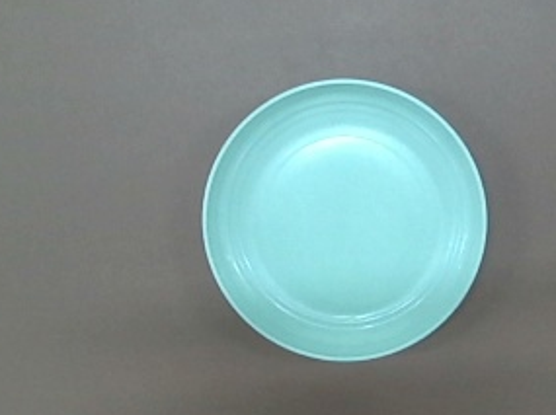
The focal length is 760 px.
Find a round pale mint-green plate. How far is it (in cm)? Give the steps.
Position in the image: (342, 207)
Edge pixels: (203, 220), (486, 220)
Span in the image = 486 - 203 = 283 px
Physical span ≈ 19.6 cm
Depth = focal length * physical span / span in the image = 760 * 19.6 / 283 = 52.6 cm
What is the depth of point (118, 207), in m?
0.55
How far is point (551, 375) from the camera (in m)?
0.56
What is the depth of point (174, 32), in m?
0.53
